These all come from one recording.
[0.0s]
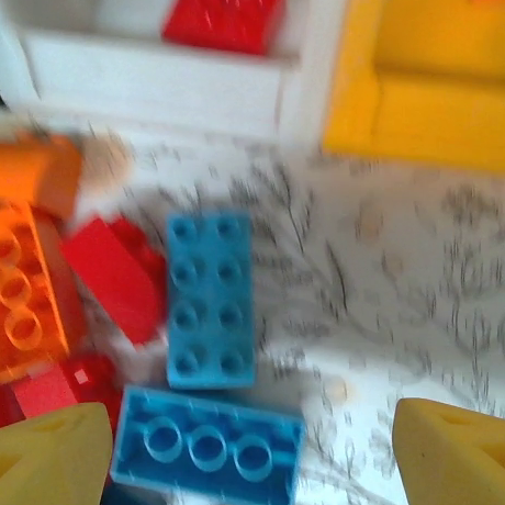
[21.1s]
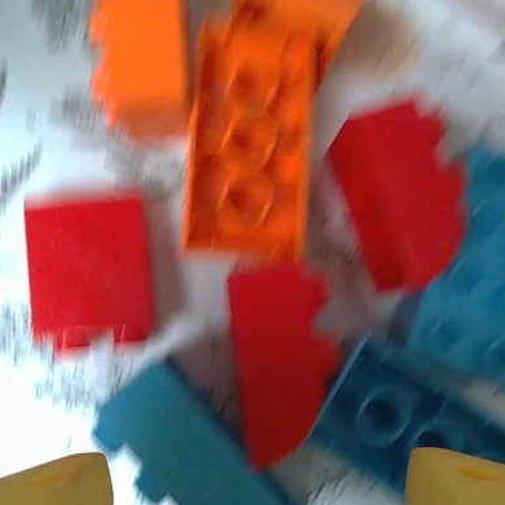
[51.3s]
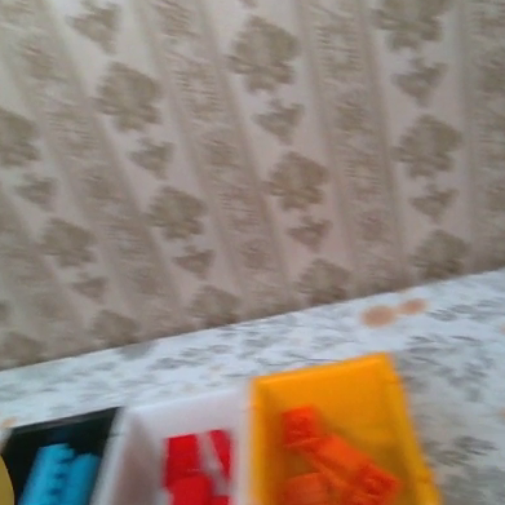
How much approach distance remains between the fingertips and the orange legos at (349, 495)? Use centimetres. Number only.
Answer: 19.0
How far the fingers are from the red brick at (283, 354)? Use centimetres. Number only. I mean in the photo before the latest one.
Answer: 3.3
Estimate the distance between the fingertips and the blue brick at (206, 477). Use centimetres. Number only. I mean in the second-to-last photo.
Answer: 2.8
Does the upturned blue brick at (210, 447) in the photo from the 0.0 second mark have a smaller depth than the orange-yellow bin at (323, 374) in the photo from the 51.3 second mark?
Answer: yes
